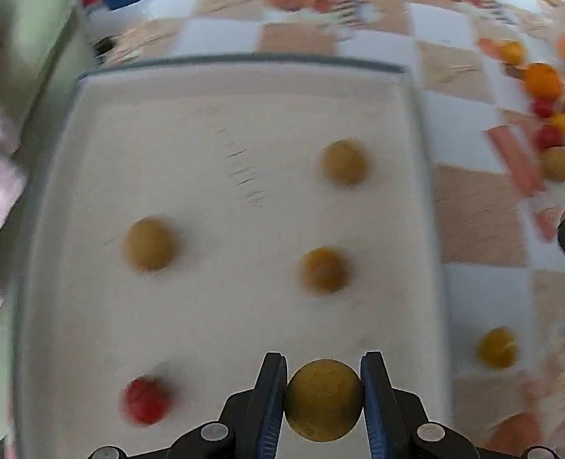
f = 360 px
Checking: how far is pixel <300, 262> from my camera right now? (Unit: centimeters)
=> Approximately 18.6 centimeters.
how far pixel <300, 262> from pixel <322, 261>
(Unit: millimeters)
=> Approximately 20 millimeters.
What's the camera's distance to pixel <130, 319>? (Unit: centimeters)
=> Approximately 17.5 centimeters.
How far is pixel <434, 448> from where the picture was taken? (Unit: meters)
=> Approximately 0.061 meters.
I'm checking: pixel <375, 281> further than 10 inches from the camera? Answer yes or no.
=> No.
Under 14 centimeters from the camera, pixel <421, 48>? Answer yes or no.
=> No.
